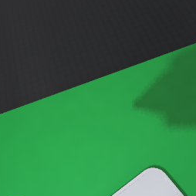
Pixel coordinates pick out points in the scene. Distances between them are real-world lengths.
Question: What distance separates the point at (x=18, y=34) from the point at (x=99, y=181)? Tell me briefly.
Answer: roughly 1.86 meters

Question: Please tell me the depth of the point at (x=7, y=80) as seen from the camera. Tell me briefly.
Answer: 1.74 meters.

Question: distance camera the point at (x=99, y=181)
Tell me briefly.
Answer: Roughly 0.37 meters.

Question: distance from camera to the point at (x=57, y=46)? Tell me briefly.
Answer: Roughly 1.81 meters from the viewpoint.

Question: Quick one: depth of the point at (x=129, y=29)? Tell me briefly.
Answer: Somewhere near 1.76 meters.

